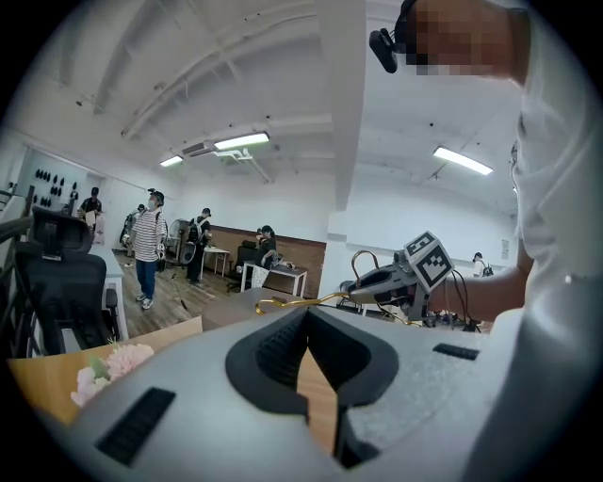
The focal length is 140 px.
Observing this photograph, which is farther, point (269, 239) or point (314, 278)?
point (314, 278)

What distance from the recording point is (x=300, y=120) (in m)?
2.02

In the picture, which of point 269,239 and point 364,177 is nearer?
point 269,239

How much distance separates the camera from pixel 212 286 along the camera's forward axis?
9.054 feet

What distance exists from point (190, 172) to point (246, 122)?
338.7cm

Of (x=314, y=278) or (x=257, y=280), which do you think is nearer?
(x=257, y=280)

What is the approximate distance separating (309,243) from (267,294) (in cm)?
257.9

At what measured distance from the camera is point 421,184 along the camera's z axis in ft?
8.62

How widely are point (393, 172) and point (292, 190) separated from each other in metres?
2.33

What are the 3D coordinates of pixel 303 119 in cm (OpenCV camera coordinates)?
(0.8, -200.2, 196.5)

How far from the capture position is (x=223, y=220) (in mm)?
3716

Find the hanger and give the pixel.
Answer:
(291, 303)

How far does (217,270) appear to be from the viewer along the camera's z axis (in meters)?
3.68

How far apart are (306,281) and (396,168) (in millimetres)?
3188

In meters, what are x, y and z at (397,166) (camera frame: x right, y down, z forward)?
(1.994, -1.547, 2.517)

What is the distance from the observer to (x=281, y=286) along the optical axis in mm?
3179

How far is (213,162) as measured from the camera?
3293mm

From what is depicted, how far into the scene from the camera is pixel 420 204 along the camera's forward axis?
263.2cm
